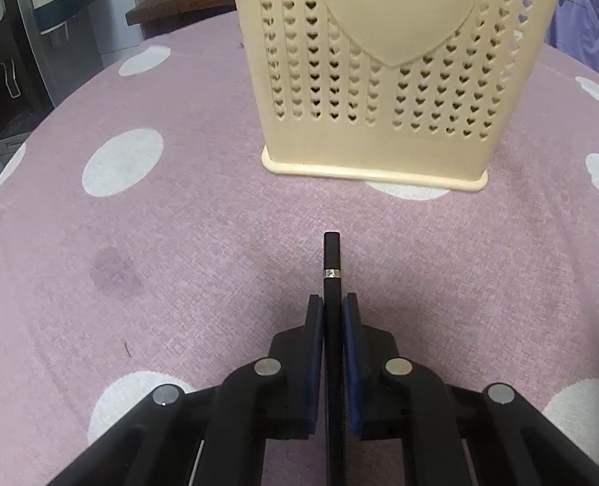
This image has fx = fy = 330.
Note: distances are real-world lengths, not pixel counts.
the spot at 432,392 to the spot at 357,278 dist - 3 in
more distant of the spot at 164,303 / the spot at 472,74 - The spot at 164,303
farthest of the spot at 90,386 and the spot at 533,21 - The spot at 90,386
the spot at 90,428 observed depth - 4 in
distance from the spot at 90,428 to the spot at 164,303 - 3 in
